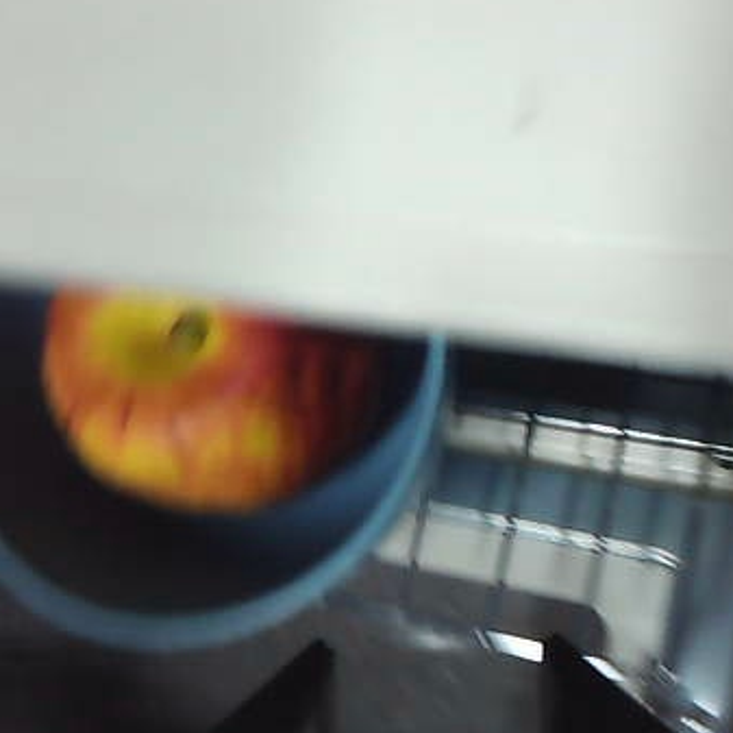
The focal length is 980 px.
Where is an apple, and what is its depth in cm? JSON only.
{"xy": [188, 399], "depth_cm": 20.4}
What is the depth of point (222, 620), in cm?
19.5
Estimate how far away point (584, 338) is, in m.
0.110
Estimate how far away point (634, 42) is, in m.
0.112
